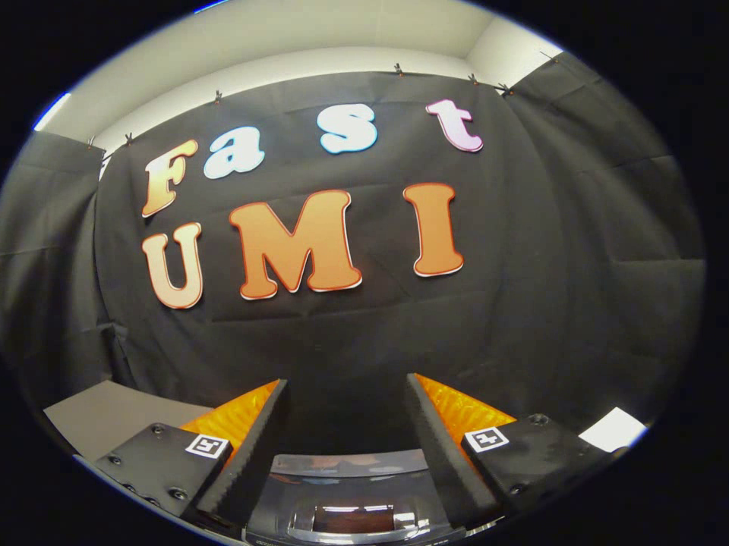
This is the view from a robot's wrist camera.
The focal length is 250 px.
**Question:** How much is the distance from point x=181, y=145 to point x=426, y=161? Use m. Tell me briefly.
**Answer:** It's about 0.970 m.

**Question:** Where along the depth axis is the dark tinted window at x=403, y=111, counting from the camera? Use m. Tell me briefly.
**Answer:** No dark tinted window in view, so I can't say.

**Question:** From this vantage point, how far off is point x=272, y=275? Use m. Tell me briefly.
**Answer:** Its depth is about 0.695 m.

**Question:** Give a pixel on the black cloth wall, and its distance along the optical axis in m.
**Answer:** x=538, y=304, 0.758 m

